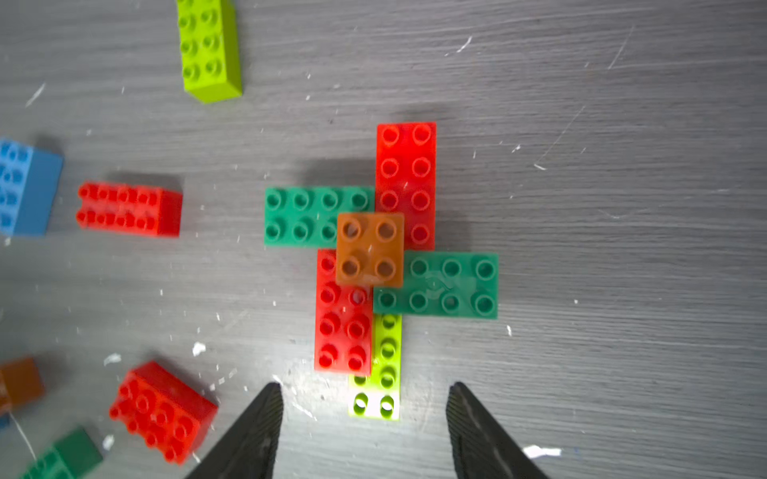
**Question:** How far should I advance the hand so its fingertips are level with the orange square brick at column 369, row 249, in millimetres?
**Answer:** 47 mm

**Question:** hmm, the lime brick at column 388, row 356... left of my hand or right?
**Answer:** right

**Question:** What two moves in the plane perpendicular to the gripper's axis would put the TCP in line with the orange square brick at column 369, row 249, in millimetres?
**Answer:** left by 1 mm, up by 29 mm

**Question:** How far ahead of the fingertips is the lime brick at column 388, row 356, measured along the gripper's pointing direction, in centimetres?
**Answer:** 5.0 cm

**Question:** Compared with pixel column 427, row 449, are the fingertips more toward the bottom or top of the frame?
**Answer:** top

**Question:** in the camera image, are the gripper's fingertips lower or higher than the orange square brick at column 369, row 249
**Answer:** lower

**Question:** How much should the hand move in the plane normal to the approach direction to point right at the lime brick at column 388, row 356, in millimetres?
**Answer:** right by 10 mm, down by 38 mm

